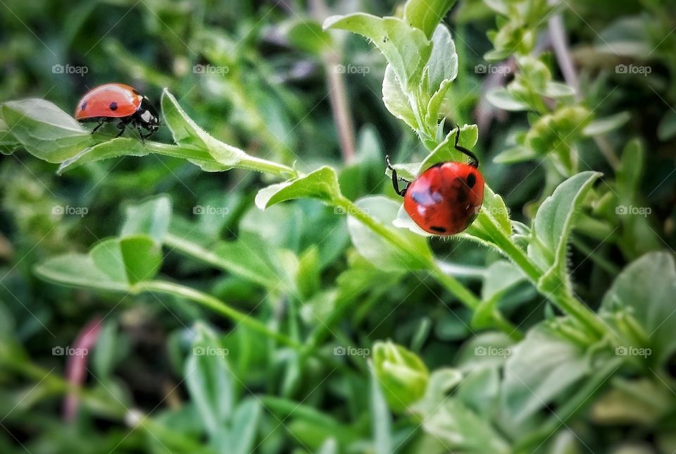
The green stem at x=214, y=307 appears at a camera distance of 0.08 meters.
